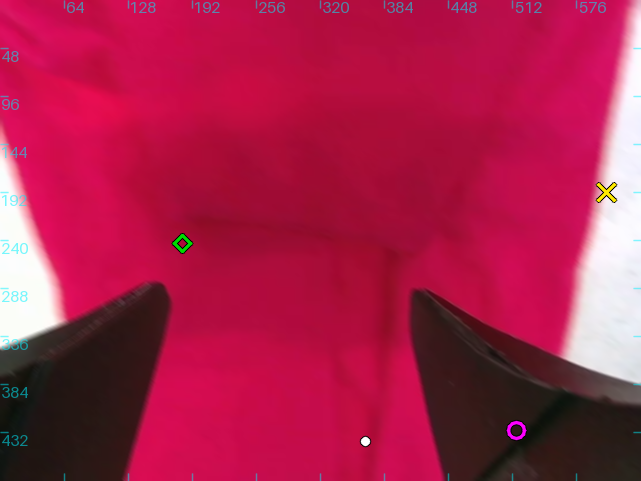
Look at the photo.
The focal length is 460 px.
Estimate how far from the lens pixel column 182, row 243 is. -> approx. 150 millimetres
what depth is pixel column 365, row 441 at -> approx. 176 millimetres
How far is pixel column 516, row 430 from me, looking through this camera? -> approx. 76 millimetres
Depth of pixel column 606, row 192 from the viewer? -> approx. 195 millimetres
